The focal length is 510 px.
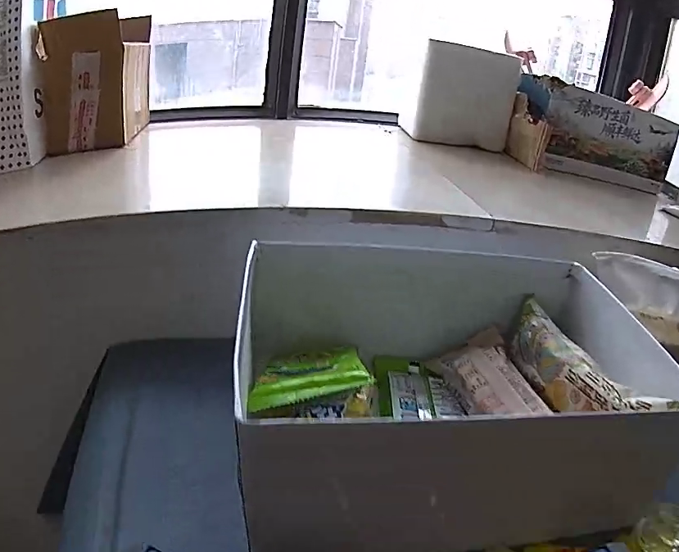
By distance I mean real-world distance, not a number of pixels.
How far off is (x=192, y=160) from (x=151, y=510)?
434mm

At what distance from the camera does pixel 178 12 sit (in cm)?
84.3

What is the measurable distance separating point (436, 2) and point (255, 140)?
508mm

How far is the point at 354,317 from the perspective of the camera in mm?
425

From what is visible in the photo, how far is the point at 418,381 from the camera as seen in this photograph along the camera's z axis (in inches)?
16.36

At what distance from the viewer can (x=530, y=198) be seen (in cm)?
58.8

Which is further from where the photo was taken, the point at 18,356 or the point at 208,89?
the point at 208,89

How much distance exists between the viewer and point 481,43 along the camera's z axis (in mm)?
959

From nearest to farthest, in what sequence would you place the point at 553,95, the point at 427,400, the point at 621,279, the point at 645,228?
the point at 427,400 → the point at 621,279 → the point at 645,228 → the point at 553,95

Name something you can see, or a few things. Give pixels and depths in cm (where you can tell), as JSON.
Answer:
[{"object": "green seaweed pack", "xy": [308, 374], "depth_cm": 32.8}, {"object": "window ledge", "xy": [260, 170]}, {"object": "white box", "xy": [457, 481], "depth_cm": 24.3}]

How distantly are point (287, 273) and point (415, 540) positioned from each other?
0.227 meters

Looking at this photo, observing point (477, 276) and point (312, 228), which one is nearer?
point (477, 276)

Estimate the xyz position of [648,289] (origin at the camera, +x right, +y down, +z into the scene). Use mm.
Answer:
(304, -2, 436)

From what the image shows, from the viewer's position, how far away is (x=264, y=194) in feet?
1.575

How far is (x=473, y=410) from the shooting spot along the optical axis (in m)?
0.361

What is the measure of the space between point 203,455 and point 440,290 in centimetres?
23.4

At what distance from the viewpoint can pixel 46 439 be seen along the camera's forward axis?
1.631 ft

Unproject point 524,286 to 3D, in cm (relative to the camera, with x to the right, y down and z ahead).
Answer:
(16.4, 0.5, 43.1)
